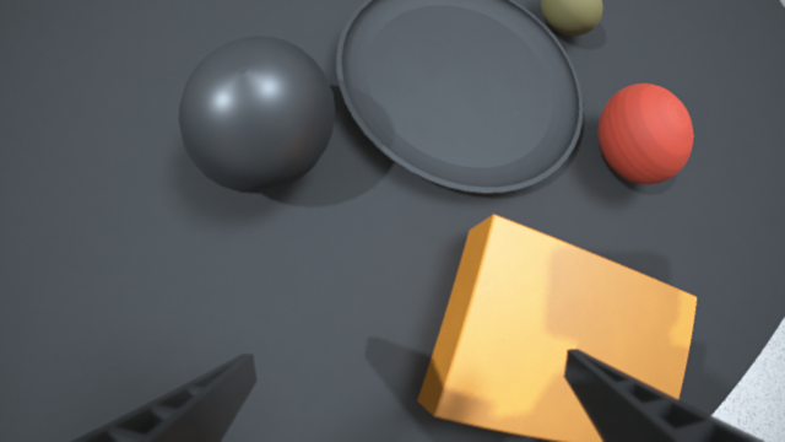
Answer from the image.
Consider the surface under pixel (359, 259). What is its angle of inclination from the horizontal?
0 degrees.
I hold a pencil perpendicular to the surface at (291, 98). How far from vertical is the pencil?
37 degrees.
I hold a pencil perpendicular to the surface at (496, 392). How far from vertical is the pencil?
0 degrees.
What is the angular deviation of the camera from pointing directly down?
16 degrees.
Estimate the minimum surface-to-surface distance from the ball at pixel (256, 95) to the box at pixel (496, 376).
75 millimetres.
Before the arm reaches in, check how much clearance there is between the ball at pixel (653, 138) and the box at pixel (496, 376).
54 millimetres.
